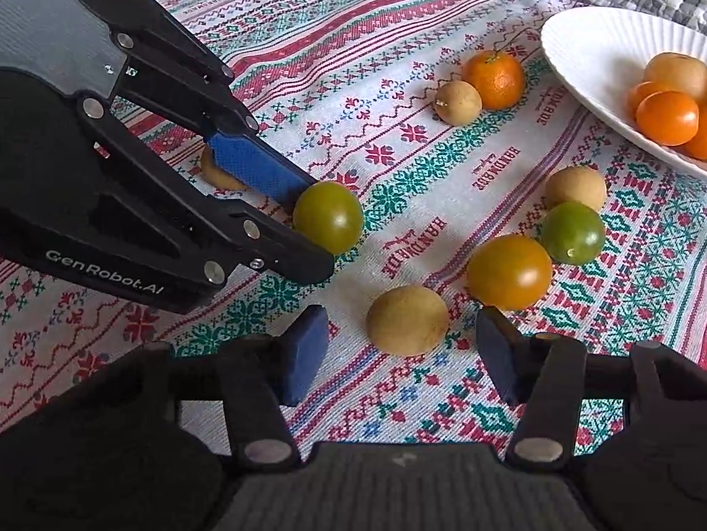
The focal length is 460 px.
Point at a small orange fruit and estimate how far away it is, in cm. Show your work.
Position in the image: (496, 75)
Opposite edges: (478, 54), (515, 103)
Apparent span = √((515 - 478)² + (103 - 54)²) = 61 px
Real span ≈ 3.6 cm
Depth = focal length · real span / apparent span = 460 · 3.6 / 61 = 27.1 cm
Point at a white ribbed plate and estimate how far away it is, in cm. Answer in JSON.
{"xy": [599, 50], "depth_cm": 29.0}
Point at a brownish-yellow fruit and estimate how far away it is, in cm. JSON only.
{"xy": [688, 75], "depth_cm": 24.2}
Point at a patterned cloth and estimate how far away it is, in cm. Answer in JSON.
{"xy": [338, 36], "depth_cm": 30.9}
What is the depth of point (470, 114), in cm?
24.7
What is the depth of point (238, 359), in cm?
8.3
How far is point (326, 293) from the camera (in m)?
0.177
